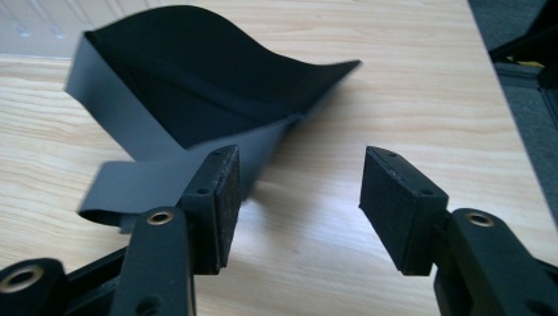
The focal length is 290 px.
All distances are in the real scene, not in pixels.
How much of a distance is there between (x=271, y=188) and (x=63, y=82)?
233 mm

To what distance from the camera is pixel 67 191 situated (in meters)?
0.198

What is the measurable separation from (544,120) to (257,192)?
5.041ft

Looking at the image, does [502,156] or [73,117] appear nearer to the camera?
[502,156]

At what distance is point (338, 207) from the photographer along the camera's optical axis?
0.592ft

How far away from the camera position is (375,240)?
0.167 meters

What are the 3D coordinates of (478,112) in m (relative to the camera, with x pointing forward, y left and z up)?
(0.217, -0.153, 0.035)

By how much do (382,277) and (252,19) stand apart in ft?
0.927

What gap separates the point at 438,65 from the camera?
0.828ft

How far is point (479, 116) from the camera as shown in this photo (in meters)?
0.215

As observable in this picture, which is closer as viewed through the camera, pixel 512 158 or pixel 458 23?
pixel 512 158

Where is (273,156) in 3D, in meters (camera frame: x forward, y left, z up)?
(0.206, 0.004, 0.001)

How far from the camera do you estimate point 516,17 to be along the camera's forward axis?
4.879 ft

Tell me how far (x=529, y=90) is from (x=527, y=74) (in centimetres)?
11.4

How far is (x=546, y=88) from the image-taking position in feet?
4.313

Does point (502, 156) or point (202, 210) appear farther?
point (502, 156)

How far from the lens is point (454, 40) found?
0.893 ft
